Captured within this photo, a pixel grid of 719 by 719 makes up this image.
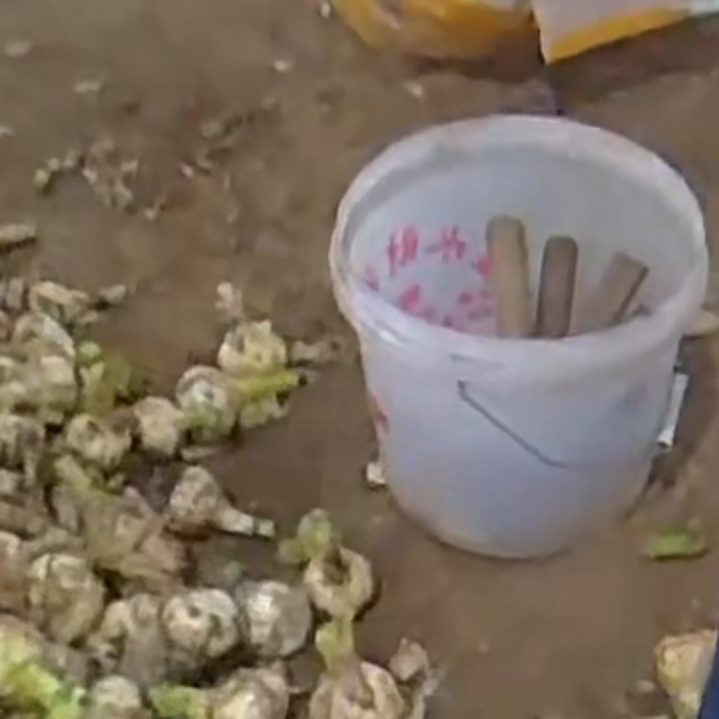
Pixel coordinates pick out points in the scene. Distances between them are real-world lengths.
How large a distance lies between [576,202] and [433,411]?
221 mm

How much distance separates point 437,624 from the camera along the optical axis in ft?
2.849

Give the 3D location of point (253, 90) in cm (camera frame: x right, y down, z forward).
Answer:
(-10.9, -28.1, 131.1)

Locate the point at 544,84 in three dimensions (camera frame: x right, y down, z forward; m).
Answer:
(0.189, -0.281, 1.257)

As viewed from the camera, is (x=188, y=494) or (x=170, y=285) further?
(x=170, y=285)

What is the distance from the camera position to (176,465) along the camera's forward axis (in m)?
1.004

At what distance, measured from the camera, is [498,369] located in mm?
745

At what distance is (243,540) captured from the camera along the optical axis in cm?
94.0

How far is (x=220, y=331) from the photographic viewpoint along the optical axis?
1.065 meters

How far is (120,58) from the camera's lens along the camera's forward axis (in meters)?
1.557

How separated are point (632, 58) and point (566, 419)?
543mm

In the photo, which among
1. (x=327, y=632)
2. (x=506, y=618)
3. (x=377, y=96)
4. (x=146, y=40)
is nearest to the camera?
(x=327, y=632)

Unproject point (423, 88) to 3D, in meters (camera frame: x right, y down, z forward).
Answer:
(0.067, -0.283, 1.293)

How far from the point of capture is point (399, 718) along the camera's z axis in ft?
2.658

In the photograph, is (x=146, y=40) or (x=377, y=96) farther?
(x=146, y=40)

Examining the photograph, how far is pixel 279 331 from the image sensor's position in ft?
3.459

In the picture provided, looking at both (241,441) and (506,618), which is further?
(241,441)

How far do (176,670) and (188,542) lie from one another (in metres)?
0.122

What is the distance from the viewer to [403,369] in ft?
2.533

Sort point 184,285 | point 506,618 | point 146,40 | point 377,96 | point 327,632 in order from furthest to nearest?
point 146,40 > point 377,96 > point 184,285 > point 506,618 > point 327,632

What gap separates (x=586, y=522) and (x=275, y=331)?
0.317m

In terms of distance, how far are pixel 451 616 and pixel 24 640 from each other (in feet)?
0.922

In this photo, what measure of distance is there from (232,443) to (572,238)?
304 millimetres
